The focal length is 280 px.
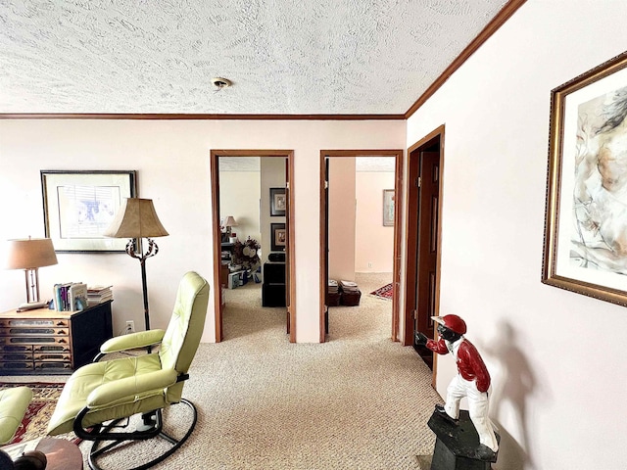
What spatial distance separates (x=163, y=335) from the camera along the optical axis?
2.06m

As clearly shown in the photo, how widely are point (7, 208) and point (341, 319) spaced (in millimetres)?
3894

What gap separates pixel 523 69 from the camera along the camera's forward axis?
126 cm

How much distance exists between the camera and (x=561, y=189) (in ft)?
3.51

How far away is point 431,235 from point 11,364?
13.3 feet

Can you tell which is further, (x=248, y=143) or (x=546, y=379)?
(x=248, y=143)

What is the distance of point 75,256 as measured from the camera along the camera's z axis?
291cm

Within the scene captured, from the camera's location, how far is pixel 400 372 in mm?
2490

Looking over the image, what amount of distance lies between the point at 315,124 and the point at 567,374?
2668 millimetres

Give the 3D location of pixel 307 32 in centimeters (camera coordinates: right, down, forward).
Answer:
(-4, -113, 154)

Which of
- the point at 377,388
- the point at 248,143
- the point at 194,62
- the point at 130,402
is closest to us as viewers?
the point at 130,402

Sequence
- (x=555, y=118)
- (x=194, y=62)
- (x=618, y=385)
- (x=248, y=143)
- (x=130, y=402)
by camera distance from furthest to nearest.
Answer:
(x=248, y=143) > (x=194, y=62) > (x=130, y=402) > (x=555, y=118) > (x=618, y=385)

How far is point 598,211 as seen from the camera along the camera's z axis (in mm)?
933

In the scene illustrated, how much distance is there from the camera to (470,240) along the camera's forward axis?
1714mm

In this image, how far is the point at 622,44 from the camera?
2.85ft

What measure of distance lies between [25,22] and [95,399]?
1978 mm

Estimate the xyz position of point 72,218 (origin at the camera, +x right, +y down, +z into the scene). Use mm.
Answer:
(-2494, -168, 2871)

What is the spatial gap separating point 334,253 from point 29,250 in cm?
393

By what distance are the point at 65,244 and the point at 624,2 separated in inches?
164

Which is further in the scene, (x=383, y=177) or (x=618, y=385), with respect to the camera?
(x=383, y=177)

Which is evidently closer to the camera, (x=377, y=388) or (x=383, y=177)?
(x=377, y=388)

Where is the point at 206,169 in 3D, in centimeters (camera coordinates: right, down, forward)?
(-113, -69, 292)

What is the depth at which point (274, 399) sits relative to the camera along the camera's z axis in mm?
2123
